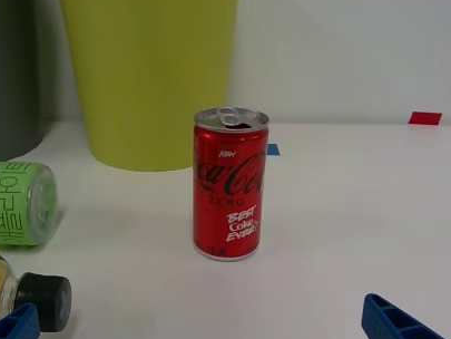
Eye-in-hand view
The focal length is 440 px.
Q1. Turning the photo upside down by flipping it top to bottom, on which side would the light green bin seen at (148, 45) appear, left or right?
A1. Left.

Q2. Would the light green bin seen at (148, 45) fit inside a box that only just holds the red can seen at (229, 182)?
A2. No.

Q3. If both were equally far from the lens, would the red can seen at (229, 182) block less of the view behind it than the light green bin seen at (148, 45)?
A3. Yes.

